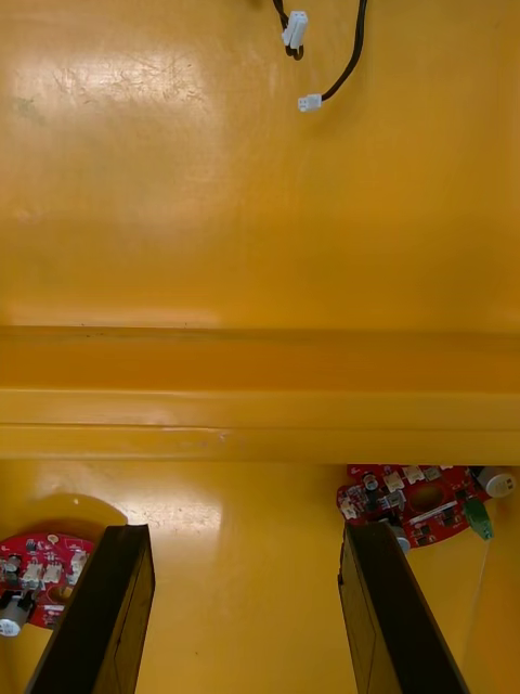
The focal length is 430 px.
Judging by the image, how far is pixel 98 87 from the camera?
0.183 m

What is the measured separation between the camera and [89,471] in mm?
237

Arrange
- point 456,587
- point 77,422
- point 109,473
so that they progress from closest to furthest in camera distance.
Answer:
point 77,422 < point 109,473 < point 456,587

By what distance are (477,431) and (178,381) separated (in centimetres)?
11.3

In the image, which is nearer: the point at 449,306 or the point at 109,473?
the point at 449,306

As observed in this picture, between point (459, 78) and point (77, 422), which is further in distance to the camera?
point (459, 78)

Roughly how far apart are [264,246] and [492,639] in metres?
0.266

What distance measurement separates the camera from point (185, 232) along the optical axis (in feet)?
0.659

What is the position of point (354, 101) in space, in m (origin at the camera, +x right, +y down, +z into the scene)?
(0.046, -0.102, 0.184)

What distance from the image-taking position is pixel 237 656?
27.7 centimetres

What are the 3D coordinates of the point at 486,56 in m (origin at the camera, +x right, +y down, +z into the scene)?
(0.101, -0.118, 0.178)

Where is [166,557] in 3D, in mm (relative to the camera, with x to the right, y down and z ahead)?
(-50, 133, 254)

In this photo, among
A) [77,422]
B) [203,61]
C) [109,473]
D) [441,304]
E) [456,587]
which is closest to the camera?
[77,422]

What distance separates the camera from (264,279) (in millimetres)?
207

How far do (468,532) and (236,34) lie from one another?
0.942 ft

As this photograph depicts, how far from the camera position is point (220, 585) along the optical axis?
0.260 metres

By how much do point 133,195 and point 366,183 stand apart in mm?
107

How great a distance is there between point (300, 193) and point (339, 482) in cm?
15.5

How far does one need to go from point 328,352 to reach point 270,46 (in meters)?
0.133

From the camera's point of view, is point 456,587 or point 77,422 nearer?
point 77,422

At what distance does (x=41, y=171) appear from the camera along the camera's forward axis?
7.61 inches

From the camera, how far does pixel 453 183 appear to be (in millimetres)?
193

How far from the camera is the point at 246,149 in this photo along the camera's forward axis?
0.190 metres
